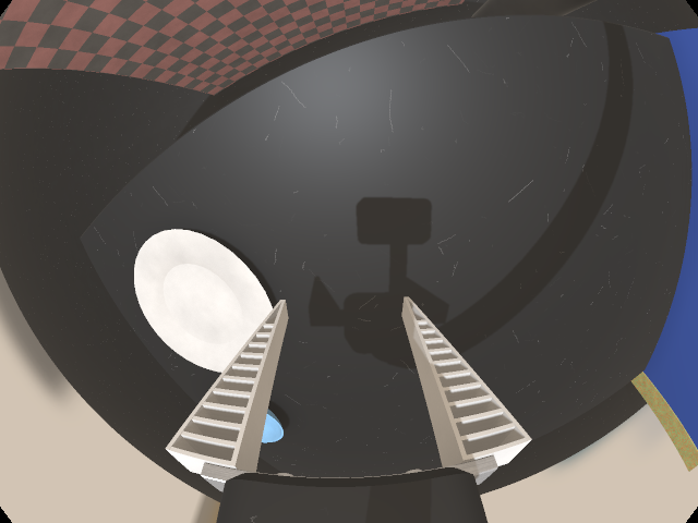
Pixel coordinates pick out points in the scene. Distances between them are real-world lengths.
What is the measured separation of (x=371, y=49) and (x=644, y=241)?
0.426m

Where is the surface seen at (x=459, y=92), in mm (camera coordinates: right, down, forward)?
(90, -137, 171)

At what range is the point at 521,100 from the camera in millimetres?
167

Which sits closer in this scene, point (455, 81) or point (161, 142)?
point (455, 81)

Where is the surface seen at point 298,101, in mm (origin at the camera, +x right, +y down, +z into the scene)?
(-40, -127, 182)

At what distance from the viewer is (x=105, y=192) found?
0.913 meters

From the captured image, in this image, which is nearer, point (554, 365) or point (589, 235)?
point (589, 235)

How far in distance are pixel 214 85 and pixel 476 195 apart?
92.0 centimetres

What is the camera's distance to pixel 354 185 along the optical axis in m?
0.209

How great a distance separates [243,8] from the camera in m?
0.361

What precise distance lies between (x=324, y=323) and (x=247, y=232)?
0.389ft

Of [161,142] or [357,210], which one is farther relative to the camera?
[161,142]

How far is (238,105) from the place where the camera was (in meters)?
0.182

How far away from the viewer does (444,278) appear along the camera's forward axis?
0.241 metres

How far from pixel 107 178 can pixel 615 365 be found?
6.331 feet

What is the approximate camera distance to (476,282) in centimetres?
24.1

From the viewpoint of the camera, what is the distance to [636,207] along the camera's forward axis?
190 mm
